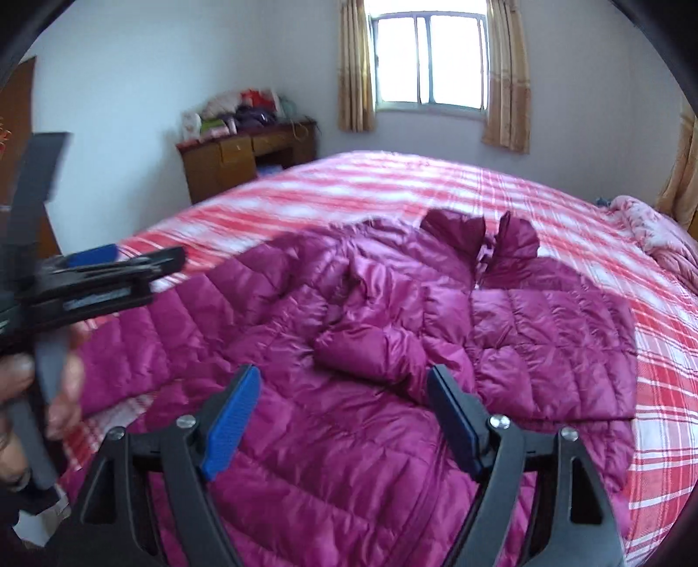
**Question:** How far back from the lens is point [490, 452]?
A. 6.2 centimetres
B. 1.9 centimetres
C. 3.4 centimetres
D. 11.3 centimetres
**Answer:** A

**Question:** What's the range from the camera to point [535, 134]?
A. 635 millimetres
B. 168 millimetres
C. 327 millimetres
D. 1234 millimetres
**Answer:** D

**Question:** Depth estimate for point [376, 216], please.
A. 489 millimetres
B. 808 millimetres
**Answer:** A

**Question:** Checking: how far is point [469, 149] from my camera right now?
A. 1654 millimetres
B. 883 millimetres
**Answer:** A

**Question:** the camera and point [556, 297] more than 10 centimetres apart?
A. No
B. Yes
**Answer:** B

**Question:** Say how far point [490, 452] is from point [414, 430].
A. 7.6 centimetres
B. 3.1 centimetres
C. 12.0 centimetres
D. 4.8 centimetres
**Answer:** C

